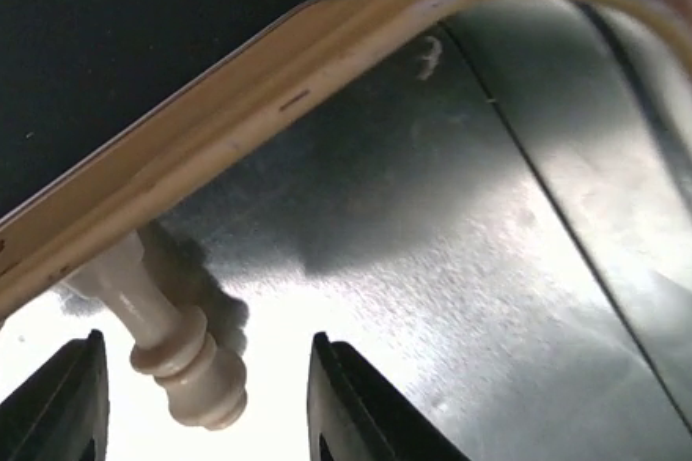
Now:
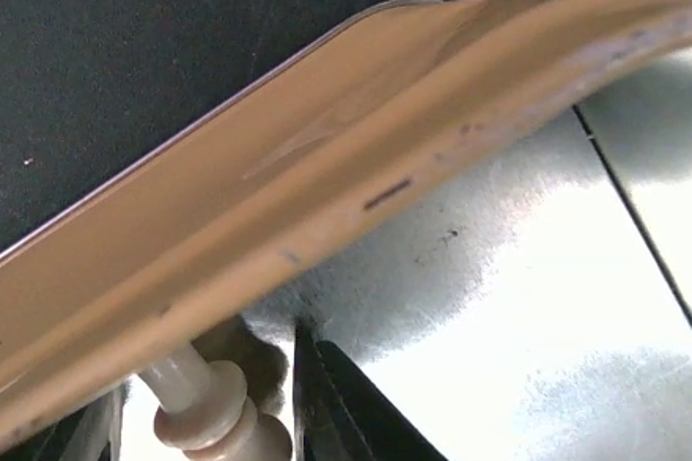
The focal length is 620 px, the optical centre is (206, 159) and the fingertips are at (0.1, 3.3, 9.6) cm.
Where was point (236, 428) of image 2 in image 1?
[198, 357]
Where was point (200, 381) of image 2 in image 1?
[167, 318]
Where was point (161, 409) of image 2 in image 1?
[136, 346]
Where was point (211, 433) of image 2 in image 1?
[177, 361]
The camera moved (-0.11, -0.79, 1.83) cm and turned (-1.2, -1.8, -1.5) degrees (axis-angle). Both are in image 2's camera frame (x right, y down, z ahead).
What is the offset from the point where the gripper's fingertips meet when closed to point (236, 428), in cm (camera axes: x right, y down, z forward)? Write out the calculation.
Same point in image 1: (198, 357)
Lens distortion: small
With the camera's turn undone = (198, 357) rotated by (1.2, 1.8, 1.5) degrees = (212, 343)
Disparity in y = 343 − 428 = -85 px
Pixels from centre = 343 − 159 = 184 px
Depth = (focal length × move down − pixels from centre × move ahead) / disparity = (620 × (-0.79) − 184 × 1.83) / (-85) = (-489.8 − 336.72) / (-85) = -826.52 / (-85) = 9.7 cm
Right of the camera = (x − centre x) × depth / focal length = (236 − 206) × 9.7 / 620 = 0.5 cm
Down from the camera = (y − centre y) × depth / focal length = (428 − 159) × 9.7 / 620 = 4.2 cm
Offset = (right, down, depth) − fingertips = (0.5, 4.2, 9.7) − (0.1, 3.3, 9.6) = (0.4, 0.9, 0.1) cm
Between the fingers? yes
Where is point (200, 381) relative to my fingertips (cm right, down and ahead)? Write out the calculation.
Same point in image 1: (167, 318)
Lens distortion: small
With the camera's turn undone = (167, 318) rotated by (1.2, 1.8, 1.5) degrees = (183, 303)
Disparity in y = 303 − 381 = -78 px
Pixels from centre = 303 − 159 = 144 px
Depth = (focal length × move down − pixels from centre × move ahead) / disparity = (620 × (-0.79) − 144 × 1.83) / (-78) = (-489.8 − 263.52) / (-78) = -753.32 / (-78) = 9.7 cm
Right of the camera = (x − centre x) × depth / focal length = (200 − 206) × 9.7 / 620 = -0.1 cm
Down from the camera = (y − centre y) × depth / focal length = (381 − 159) × 9.7 / 620 = 3.5 cm
Offset = (right, down, depth) − fingertips = (-0.1, 3.5, 9.7) − (0.1, 3.3, 9.6) = (-0.2, 0.2, 0.1) cm
Between the fingers? yes
